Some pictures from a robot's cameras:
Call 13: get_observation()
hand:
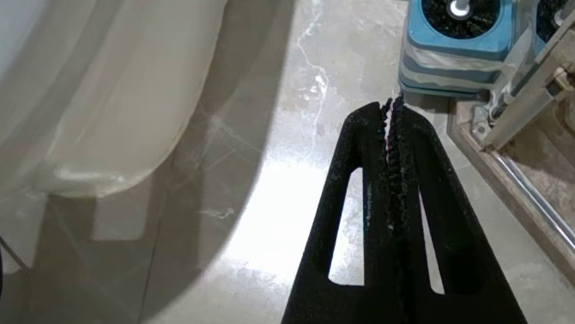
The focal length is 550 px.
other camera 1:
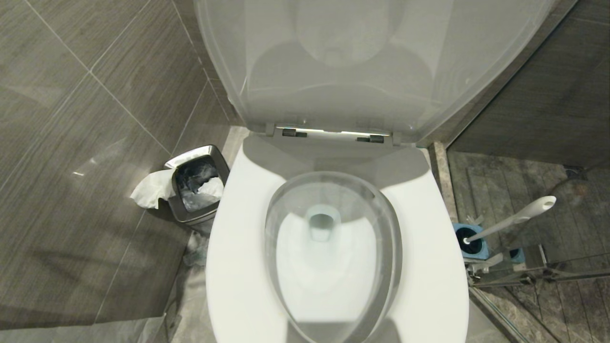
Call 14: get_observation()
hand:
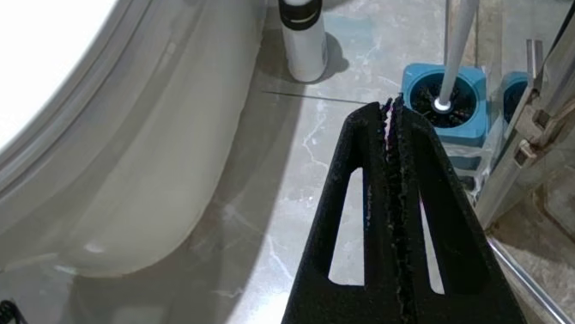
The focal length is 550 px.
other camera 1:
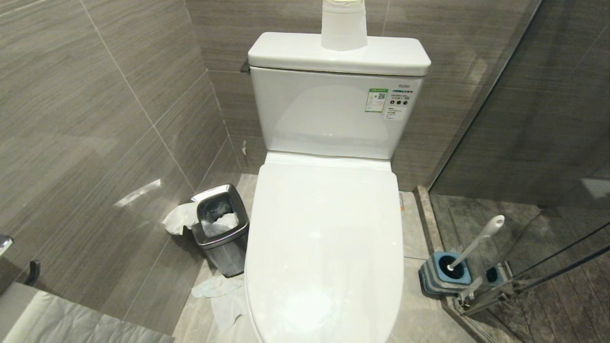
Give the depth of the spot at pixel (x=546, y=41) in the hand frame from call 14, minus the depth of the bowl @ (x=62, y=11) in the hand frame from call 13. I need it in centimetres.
13
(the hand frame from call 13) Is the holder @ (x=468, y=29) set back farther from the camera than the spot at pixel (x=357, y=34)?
No
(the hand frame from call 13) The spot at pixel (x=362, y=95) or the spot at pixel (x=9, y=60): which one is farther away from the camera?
spot at pixel (x=362, y=95)
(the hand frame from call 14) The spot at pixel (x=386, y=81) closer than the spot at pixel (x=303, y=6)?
No
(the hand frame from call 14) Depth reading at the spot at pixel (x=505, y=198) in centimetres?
57
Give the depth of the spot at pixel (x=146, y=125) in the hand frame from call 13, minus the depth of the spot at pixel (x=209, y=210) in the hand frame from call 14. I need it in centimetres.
-15
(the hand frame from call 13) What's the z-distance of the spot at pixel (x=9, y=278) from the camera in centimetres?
68
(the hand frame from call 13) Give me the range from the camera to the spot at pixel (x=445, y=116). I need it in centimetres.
65
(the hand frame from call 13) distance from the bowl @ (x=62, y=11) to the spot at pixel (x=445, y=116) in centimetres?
46
